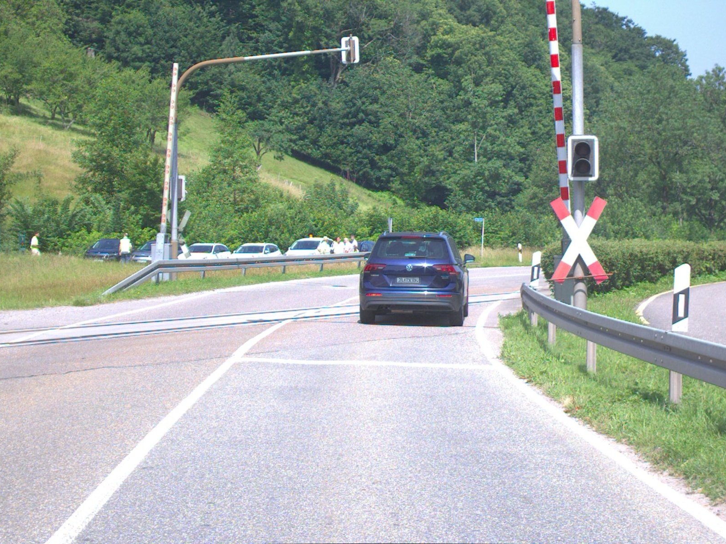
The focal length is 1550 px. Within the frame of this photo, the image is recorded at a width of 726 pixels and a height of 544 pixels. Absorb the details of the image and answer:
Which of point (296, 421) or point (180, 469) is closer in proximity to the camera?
point (180, 469)

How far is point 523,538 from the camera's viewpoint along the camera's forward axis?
26.8 ft

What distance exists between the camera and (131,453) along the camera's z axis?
1089 centimetres

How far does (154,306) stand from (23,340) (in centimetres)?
963

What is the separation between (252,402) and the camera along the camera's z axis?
14395 mm

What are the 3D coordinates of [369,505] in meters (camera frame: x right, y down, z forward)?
(0.04, 1.34, 8.98)

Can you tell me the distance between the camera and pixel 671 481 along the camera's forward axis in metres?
10.1

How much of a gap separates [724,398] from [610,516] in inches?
176

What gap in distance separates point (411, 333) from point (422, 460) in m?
13.8

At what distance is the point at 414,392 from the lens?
15.6 metres

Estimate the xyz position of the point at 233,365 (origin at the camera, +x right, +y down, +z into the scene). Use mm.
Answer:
(-1530, 1100, 18376)

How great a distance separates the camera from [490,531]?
8.36 metres

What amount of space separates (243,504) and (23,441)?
3.19 meters

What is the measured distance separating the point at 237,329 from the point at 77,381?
888 centimetres

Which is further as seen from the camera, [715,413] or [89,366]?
[89,366]

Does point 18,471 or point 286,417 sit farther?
point 286,417

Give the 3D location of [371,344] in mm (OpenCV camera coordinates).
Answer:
(122, 1035, 22348)

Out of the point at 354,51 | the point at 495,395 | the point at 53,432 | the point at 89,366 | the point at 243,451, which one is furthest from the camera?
the point at 354,51

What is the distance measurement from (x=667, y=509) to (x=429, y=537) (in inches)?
70.6

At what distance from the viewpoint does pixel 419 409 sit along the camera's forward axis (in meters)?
14.1

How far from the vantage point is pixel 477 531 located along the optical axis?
8.31m

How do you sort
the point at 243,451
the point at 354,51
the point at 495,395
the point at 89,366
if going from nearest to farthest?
the point at 243,451 < the point at 495,395 < the point at 89,366 < the point at 354,51

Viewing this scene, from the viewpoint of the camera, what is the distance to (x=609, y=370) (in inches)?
666
